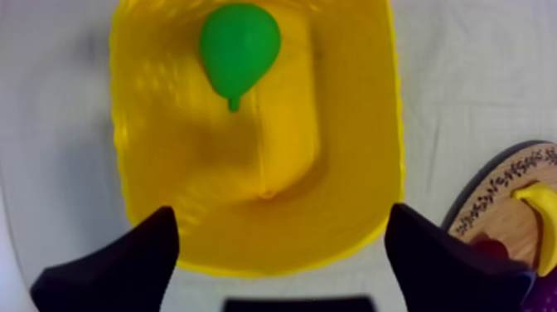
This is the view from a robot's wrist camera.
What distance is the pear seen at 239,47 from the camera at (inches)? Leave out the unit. 9.8
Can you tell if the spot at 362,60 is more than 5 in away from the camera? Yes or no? Yes
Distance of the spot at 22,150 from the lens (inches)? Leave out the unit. 11.8
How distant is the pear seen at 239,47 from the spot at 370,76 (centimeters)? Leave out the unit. 10.7
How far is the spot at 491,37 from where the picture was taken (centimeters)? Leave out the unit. 30.4
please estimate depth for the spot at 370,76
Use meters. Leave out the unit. 0.229
